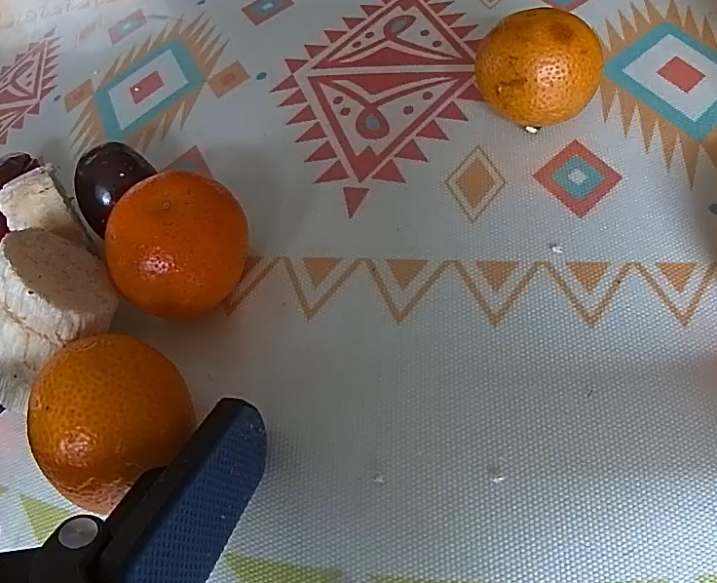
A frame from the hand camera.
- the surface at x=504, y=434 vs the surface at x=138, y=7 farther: The surface at x=138, y=7.
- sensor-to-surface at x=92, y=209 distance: 15.0 cm.
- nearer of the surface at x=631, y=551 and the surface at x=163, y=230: The surface at x=631, y=551.
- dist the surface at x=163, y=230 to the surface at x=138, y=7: 17.6 cm.
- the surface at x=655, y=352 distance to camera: 11.6 cm.
